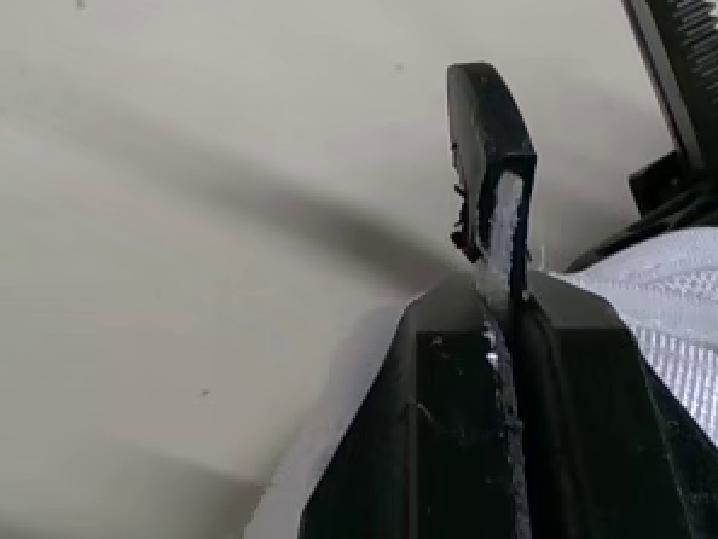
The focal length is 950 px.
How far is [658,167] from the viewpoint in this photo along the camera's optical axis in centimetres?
18.4

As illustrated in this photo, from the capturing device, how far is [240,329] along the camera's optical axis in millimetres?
160

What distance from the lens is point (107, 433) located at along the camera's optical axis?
0.464 feet

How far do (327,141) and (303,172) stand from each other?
1.1cm

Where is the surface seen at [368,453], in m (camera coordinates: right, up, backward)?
(0.001, -0.013, -0.068)

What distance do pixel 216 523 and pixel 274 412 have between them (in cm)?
2.1

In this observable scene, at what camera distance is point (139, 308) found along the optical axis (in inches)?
6.12

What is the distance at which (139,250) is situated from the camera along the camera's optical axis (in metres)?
0.16

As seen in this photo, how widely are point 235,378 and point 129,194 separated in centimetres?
3.9

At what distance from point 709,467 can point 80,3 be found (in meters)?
0.16

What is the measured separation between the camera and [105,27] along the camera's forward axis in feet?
0.62

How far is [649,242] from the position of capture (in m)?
0.13

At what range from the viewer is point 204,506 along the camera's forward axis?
141 mm

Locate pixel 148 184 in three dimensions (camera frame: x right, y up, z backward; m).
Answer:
(-0.037, 0.015, -0.171)

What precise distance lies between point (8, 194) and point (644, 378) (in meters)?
0.12

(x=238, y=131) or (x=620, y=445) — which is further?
(x=238, y=131)

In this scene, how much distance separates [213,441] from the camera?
147 mm

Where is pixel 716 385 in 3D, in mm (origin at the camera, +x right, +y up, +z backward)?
(40, -13, -105)

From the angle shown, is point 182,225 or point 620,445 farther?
point 182,225

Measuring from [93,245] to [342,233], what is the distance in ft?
0.15
